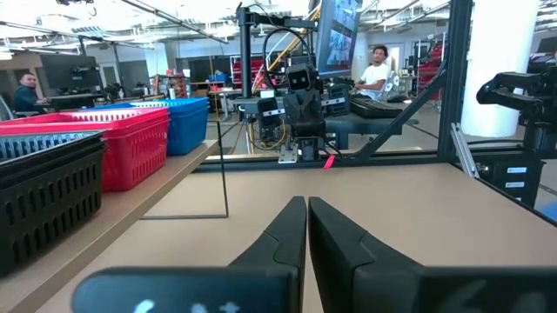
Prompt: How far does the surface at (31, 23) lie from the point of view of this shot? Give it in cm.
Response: Approximately 387.3 centimeters

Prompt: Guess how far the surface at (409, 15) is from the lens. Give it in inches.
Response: Approximately 152.2 inches

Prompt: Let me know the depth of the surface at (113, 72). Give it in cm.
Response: Approximately 421.5 centimeters

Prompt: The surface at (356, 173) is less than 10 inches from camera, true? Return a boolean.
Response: False

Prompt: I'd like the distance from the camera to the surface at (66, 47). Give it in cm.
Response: Approximately 411.3 centimeters

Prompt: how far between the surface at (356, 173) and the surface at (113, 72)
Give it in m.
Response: Approximately 4.713 meters

